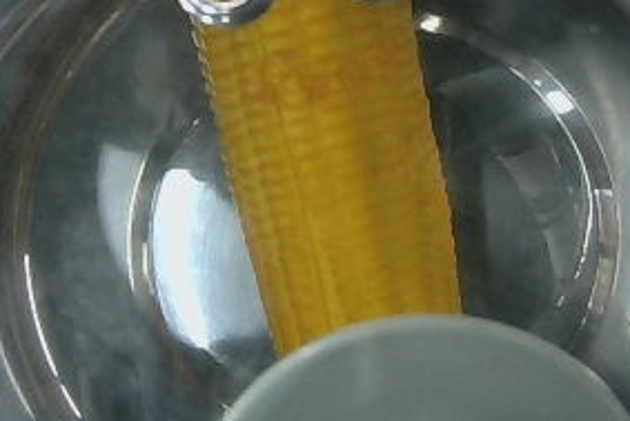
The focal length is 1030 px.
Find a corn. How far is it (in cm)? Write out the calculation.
Pixel: (319, 85)
Edge pixels: (220, 143), (424, 94)
Size in pixels = √((424 - 220)² + (143 - 94)²) = 210 px
Real size ≈ 4.8 cm
Depth = focal length × real size / size in pixels = 1030 × 4.8 / 210 = 23.5 cm
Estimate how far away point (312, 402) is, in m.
0.148
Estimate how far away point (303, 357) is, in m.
0.149
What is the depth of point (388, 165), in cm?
22.9
